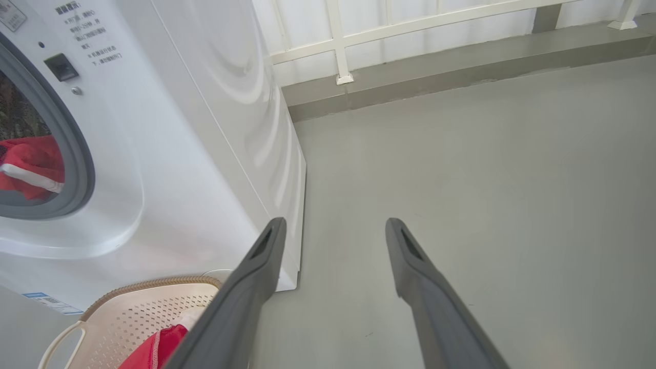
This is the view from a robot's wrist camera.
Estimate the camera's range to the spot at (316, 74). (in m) approx. 1.085 m
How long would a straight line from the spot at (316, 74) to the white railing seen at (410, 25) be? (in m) approx. 0.411 m
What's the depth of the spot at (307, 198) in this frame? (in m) approx. 0.699 m
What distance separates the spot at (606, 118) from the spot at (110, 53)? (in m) approx. 1.036 m
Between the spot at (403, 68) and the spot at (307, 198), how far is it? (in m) approx. 0.736 m
